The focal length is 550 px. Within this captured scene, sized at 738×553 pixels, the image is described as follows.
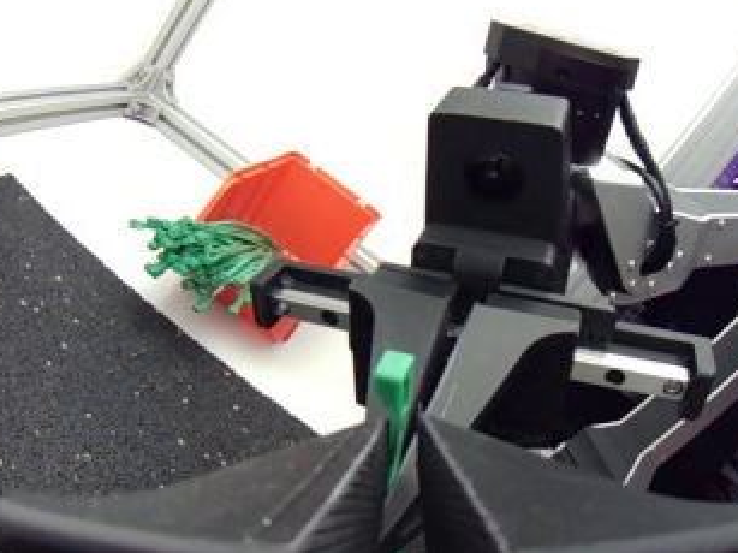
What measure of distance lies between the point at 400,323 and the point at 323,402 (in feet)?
1.313

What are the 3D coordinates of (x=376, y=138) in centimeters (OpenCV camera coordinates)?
(0.9, -20.1, 77.5)

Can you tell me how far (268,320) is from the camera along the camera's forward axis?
0.206 meters

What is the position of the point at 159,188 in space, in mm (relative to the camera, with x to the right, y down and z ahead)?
(-273, -114, 668)

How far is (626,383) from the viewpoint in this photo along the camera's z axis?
0.156 metres

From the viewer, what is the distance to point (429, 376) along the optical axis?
14.6 centimetres

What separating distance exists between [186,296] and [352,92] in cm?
39.9

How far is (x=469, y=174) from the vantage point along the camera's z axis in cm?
16.9

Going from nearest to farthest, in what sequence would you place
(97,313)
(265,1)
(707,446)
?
(97,313) < (265,1) < (707,446)

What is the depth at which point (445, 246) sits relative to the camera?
0.176 metres

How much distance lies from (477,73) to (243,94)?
352 millimetres

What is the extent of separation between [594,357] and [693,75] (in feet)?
2.284

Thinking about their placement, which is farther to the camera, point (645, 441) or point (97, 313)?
point (97, 313)

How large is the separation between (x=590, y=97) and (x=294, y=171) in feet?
1.727

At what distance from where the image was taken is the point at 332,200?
683 millimetres

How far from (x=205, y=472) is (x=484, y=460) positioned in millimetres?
343

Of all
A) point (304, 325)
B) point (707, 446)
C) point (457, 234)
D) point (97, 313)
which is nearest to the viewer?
point (457, 234)

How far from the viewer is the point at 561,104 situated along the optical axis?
0.518 ft

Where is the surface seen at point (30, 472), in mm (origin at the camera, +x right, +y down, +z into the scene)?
(-210, 118, 272)

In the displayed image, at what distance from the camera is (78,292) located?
42.1cm

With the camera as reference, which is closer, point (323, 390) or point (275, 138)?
point (323, 390)

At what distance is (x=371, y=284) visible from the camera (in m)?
0.167

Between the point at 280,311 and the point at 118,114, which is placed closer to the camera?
the point at 280,311
